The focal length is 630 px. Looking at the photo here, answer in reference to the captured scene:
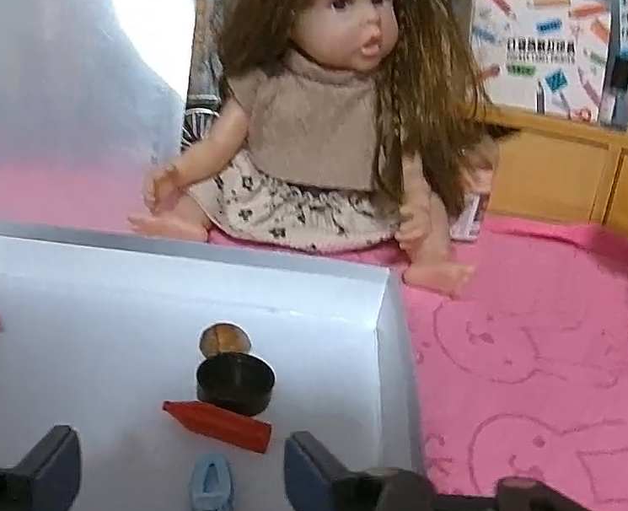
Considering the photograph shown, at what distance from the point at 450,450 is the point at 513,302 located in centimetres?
15.3

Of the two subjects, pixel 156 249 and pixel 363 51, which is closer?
pixel 156 249

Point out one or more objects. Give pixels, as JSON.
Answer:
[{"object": "shallow grey tray", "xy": [389, 342]}]

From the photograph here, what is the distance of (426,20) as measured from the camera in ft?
1.26

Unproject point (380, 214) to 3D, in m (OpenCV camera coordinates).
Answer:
(0.045, -0.027, 0.420)

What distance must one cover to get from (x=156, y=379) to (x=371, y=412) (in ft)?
0.32

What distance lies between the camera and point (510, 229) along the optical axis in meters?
0.48

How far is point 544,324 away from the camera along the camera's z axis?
1.208 feet

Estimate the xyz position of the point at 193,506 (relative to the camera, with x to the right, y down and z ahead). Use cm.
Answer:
(-4.0, 8.8, 20.6)

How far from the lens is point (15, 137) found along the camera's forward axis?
406mm

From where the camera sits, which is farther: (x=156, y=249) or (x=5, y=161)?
(x=5, y=161)

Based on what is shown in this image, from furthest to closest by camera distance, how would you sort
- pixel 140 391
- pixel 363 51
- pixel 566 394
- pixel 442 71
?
pixel 442 71, pixel 363 51, pixel 566 394, pixel 140 391

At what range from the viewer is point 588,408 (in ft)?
0.98

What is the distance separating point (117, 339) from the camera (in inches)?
11.49

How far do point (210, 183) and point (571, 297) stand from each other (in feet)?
0.85

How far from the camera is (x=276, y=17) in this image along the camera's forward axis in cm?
35.9

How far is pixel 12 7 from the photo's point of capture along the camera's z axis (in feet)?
1.31

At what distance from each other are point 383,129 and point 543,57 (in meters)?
0.17
